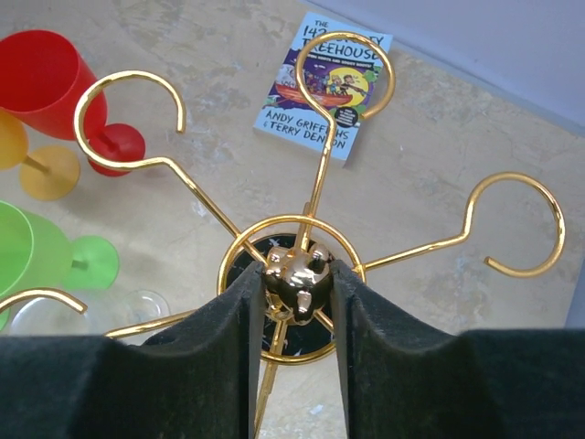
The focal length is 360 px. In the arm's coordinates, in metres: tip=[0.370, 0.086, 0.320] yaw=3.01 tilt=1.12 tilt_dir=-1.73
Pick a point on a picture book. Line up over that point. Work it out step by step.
Picture book: at (342, 69)
Going straight down, the gripper lands at: (295, 262)
Gap right in the picture ≈ 0.079 m
Gap up in the picture ≈ 0.300 m
Picture right, in the arm's axes = (cos(yaw), sin(yaw)) = (cos(3.01), sin(3.01)) = (-0.991, 0.131)
Picture up, in the arm's axes = (-sin(yaw), cos(yaw)) = (-0.131, -0.991)
Move = gap right * picture right + gap up * picture up = 0.079 * (-0.991, 0.131) + 0.300 * (-0.131, -0.991) = (-0.118, -0.287) m
Target = tip + move = (0.370, 0.086) + (-0.118, -0.287) = (0.252, -0.201) m
Length of the move = sqrt((-0.118)^2 + (-0.287)^2) = 0.310 m
Lined up before moving (within 0.02 m)? 0.310 >= 0.02, so no
